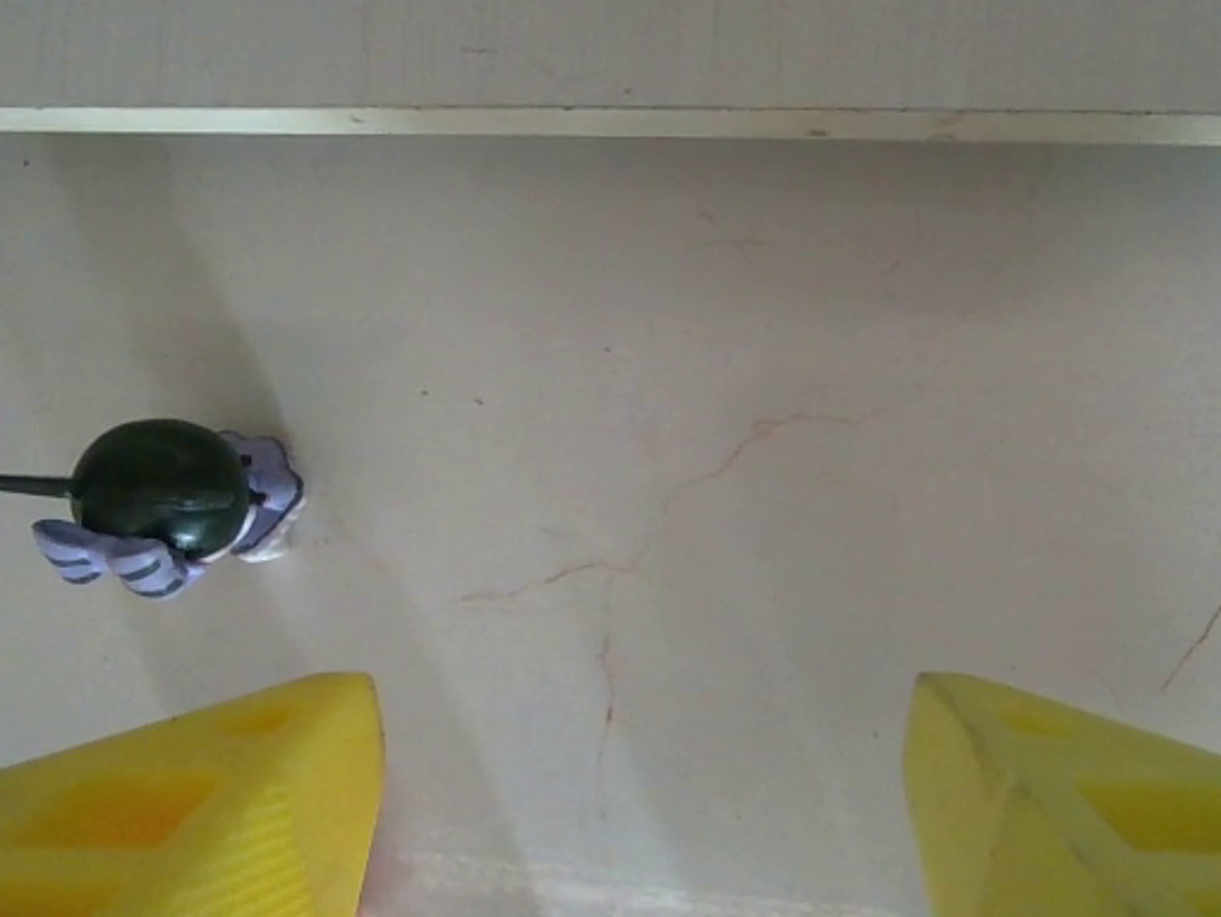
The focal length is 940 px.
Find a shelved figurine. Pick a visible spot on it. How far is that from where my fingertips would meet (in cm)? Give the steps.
Where the fingertips would meet: at (645, 721), depth ≈ 9.4 cm
Shelved figurine: at (171, 494), depth ≈ 19.3 cm
Forward = object depth − fingertip depth = 19.3 − 9.4 = 9.9 cm
Right of the fingertips ≈ -9.6 cm
Down from the fingertips ≈ -1.1 cm
Straight-line distance = √(forward² + right² + down²) = √(9.9² + (-9.6)² + (-1.1)²) = 13.8 cm
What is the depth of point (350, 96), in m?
0.169
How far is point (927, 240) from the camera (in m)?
0.216
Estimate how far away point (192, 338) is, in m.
0.244
